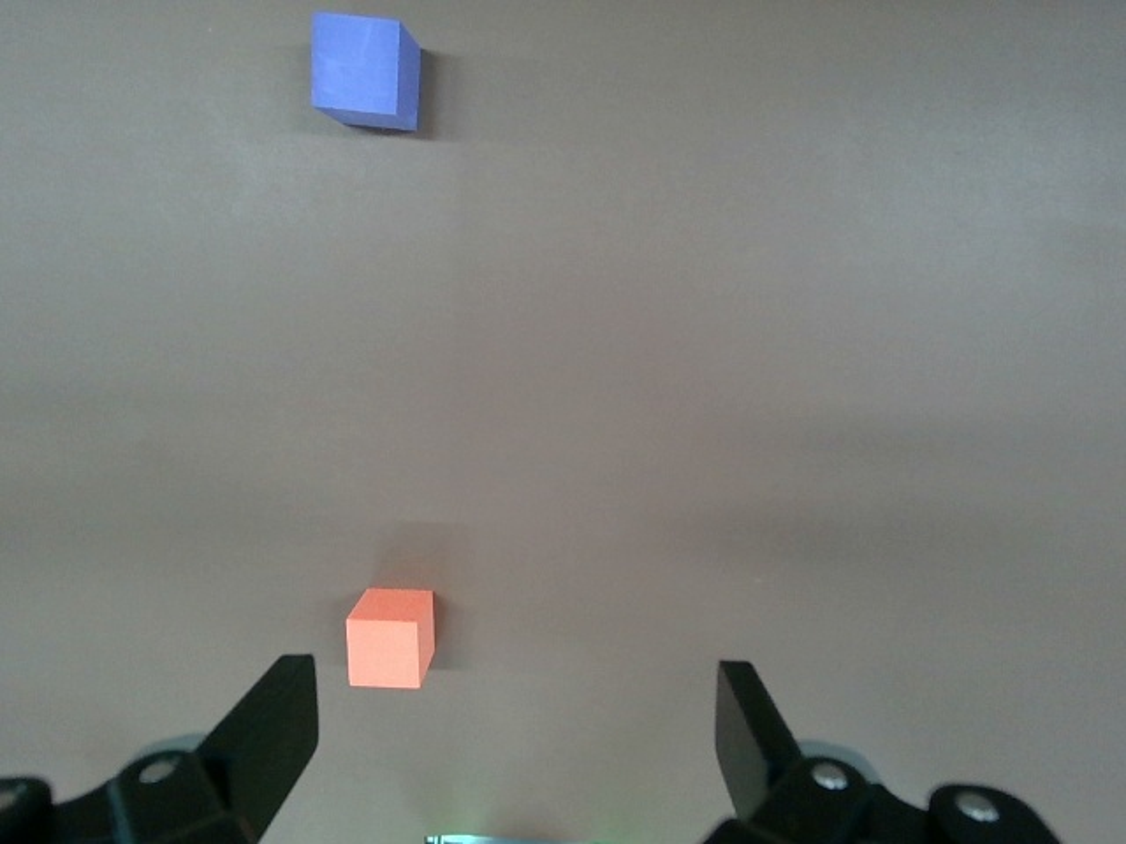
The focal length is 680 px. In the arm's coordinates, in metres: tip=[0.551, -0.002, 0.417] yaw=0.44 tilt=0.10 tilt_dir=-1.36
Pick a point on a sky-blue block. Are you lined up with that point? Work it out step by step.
Sky-blue block: pixel (365, 57)
Spot straight below the gripper: (560, 390)
Error right in the picture ≈ -0.130 m
Error up in the picture ≈ 0.241 m
Picture right, in the arm's axes = (cos(yaw), sin(yaw)) = (cos(0.44), sin(0.44)) = (0.905, 0.426)
Picture up, in the arm's axes = (-sin(yaw), cos(yaw)) = (-0.426, 0.905)
Move = error right * picture right + error up * picture up = -0.130 * (0.905, 0.426) + 0.241 * (-0.426, 0.905) = (-0.220, 0.163) m
Target = tip + move = (0.551, -0.002) + (-0.220, 0.163) = (0.331, 0.161) m
Distance to move = sqrt((-0.220)^2 + 0.163^2) = 0.274 m
Lined up (within 0.02 m)? 0.274 >= 0.02, so no
